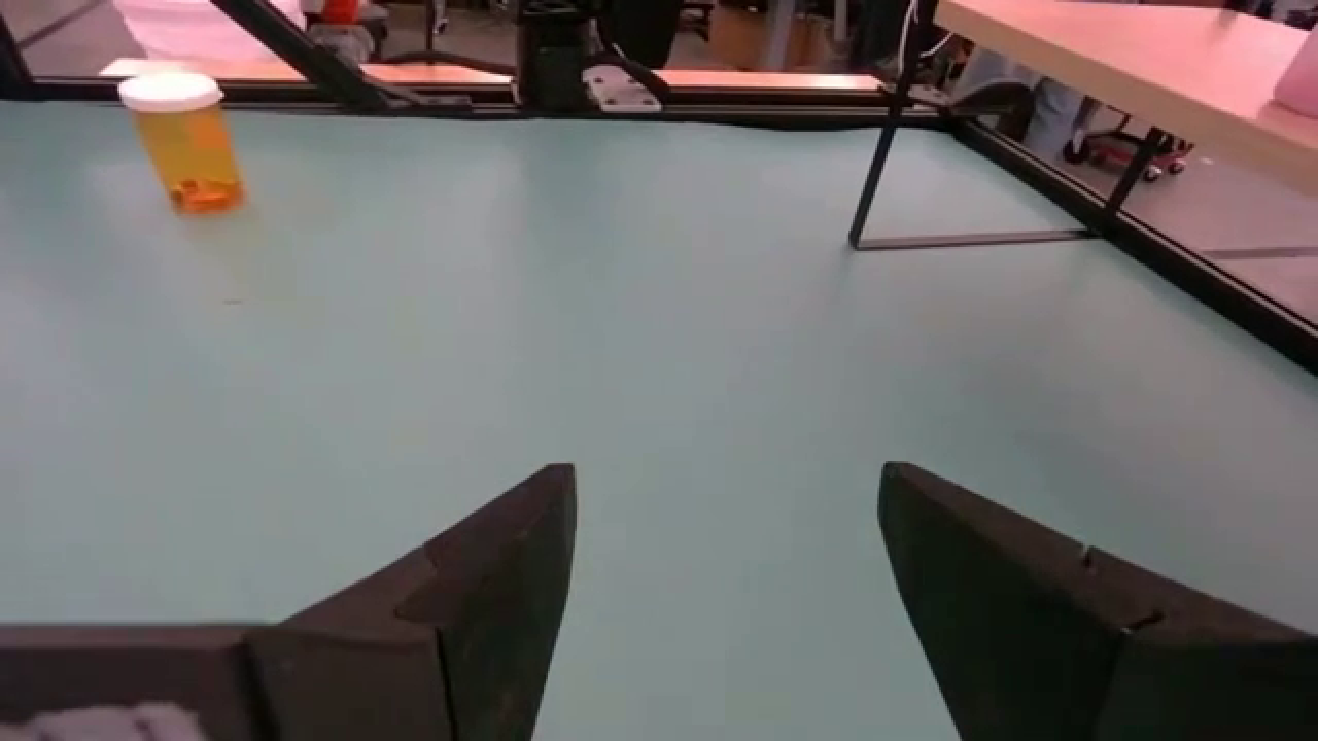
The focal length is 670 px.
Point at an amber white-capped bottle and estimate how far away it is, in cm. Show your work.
Location: (186, 140)
Endpoints: (150, 157), (226, 121)
Apparent size = √((226 − 150)² + (157 − 121)²) = 84 px
Physical size ≈ 4.3 cm
Depth = focal length × physical size ÷ apparent size = 670 × 4.3 ÷ 84 = 34.3 cm
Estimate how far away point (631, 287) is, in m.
0.36
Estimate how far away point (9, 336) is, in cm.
28.4
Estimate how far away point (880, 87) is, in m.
0.65
